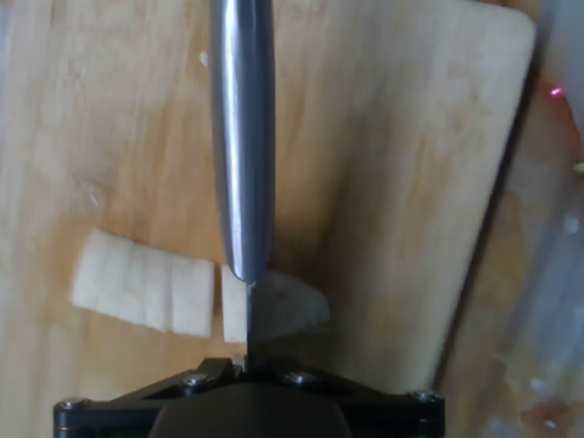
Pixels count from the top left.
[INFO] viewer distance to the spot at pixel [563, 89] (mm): 279
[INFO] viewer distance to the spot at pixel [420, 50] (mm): 254
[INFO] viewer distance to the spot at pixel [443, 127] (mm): 262
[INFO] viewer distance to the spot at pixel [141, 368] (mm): 280
